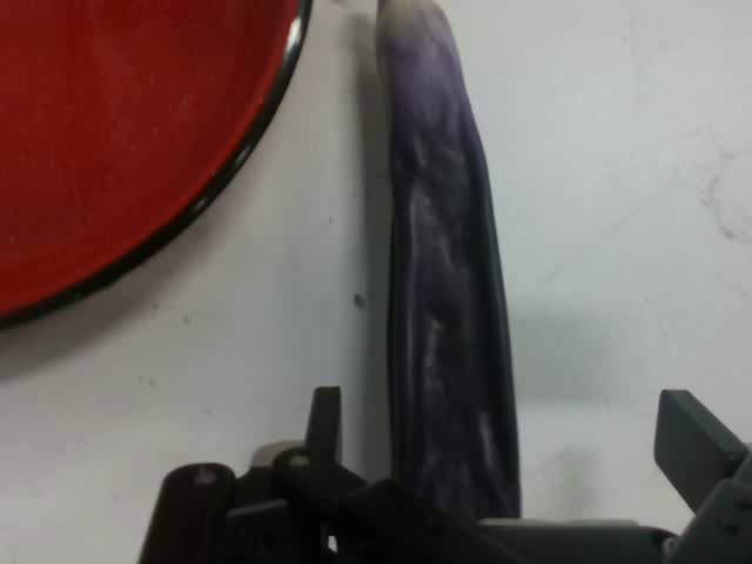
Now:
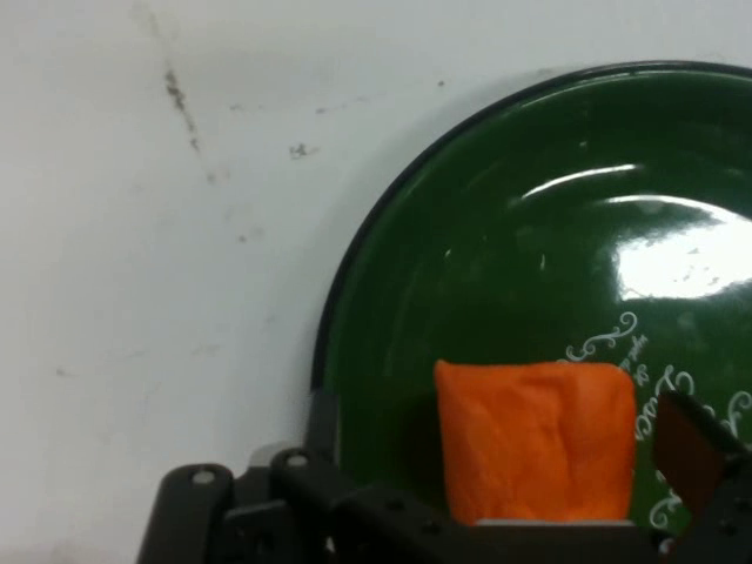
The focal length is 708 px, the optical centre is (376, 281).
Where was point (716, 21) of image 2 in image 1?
out of view
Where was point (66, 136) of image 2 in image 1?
out of view
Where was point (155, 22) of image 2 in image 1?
out of view
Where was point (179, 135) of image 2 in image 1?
out of view
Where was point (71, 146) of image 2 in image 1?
out of view
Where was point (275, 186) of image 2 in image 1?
out of view
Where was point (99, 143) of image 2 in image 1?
out of view
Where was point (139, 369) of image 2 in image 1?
out of view
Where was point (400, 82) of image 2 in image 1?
out of view
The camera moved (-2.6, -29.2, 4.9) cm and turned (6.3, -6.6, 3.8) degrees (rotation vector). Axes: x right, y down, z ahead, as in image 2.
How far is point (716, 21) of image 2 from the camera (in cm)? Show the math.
In image 1: out of view, so can't triangulate
Estimated depth ≈ 28.0 cm
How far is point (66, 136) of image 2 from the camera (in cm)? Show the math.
In image 1: out of view, so can't triangulate
Estimated depth ≈ 30.2 cm
